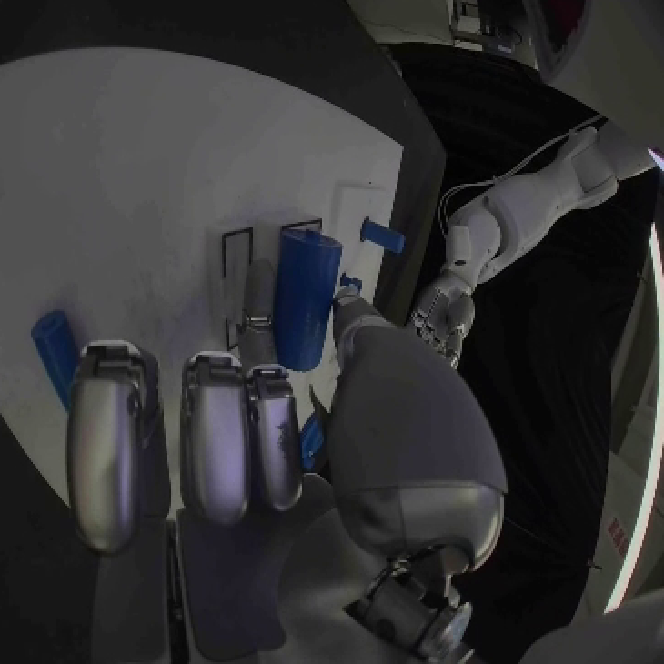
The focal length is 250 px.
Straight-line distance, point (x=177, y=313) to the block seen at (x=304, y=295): 2.7 inches.
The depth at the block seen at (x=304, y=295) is 5.0 inches.
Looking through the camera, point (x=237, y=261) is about 4.7 inches away.
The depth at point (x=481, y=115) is 37.0 inches.
